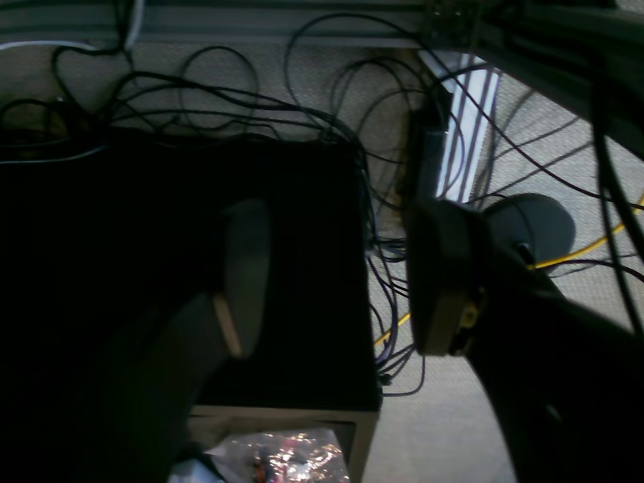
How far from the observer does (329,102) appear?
0.596m

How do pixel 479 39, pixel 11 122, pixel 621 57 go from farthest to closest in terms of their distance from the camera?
1. pixel 11 122
2. pixel 479 39
3. pixel 621 57

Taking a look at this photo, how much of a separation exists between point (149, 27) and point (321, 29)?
0.814 feet

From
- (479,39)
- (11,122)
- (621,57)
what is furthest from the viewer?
(11,122)

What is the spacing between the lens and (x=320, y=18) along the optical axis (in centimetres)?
52.3

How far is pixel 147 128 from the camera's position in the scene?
646 mm

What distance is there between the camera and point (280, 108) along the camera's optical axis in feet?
1.997

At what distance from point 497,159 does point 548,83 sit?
326 millimetres

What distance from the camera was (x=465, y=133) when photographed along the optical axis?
586mm

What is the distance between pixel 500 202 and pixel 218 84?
0.540m

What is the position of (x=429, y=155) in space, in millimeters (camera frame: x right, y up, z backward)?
(177, 140, -587)

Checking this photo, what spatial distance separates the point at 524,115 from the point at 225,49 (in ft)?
1.640

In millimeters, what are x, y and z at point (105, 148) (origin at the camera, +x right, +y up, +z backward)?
(-343, 148, -605)

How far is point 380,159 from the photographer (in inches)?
25.22

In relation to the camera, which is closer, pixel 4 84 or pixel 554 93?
pixel 554 93

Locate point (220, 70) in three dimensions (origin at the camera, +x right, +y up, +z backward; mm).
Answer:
(-158, 269, -585)

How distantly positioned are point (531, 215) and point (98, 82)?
79.5 cm

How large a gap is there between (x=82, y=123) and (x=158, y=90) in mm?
152

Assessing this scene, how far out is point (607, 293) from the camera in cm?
79.0

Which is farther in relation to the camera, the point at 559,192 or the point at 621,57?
the point at 559,192

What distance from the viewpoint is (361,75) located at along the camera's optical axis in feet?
1.865

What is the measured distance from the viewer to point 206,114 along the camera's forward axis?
0.626m

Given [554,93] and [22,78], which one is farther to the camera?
[22,78]
